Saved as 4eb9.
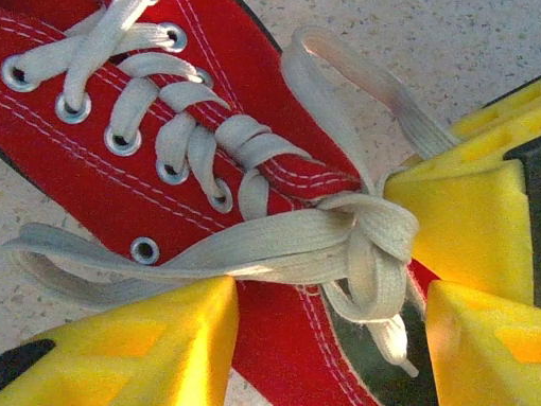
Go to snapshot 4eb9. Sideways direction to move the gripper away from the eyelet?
Right
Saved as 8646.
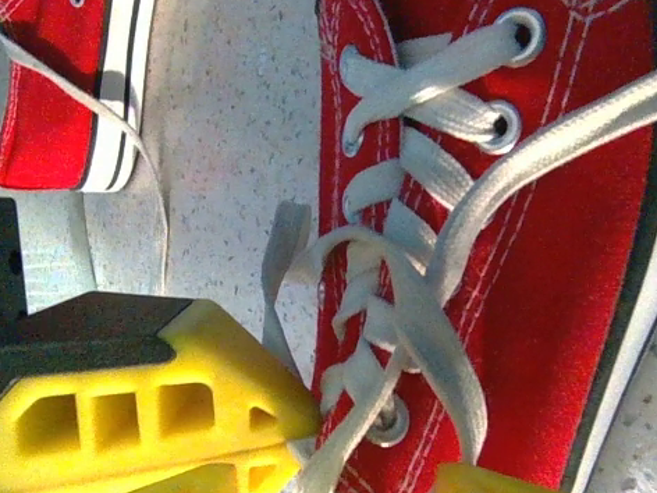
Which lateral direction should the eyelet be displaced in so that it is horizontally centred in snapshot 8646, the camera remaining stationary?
Left
